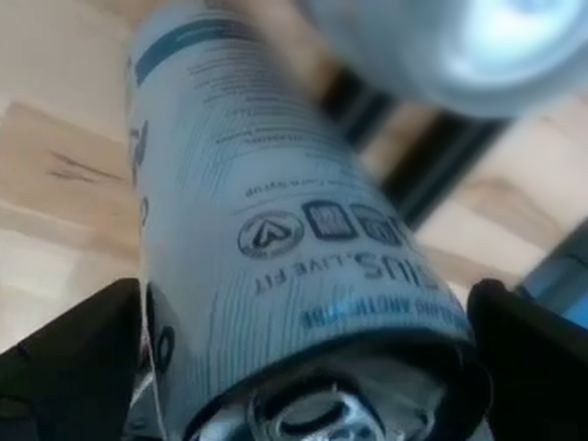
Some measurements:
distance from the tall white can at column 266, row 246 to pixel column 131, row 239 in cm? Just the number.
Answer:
16.7
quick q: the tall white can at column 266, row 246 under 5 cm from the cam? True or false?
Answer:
false
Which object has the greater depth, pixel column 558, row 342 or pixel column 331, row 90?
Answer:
pixel column 331, row 90
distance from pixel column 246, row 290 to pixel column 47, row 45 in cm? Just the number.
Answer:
14.2
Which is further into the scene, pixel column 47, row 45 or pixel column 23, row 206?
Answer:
pixel column 23, row 206
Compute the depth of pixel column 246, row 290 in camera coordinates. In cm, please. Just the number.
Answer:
8.7
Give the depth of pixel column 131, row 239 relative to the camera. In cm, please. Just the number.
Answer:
24.4
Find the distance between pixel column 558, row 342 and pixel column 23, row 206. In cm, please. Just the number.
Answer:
20.3
